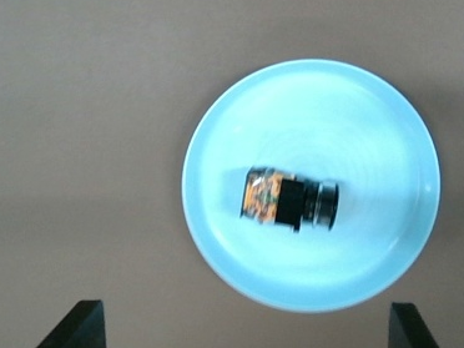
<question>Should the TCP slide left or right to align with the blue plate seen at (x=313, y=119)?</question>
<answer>From what I can see, right.</answer>
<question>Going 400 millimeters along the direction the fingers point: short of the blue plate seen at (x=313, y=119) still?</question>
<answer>nope</answer>
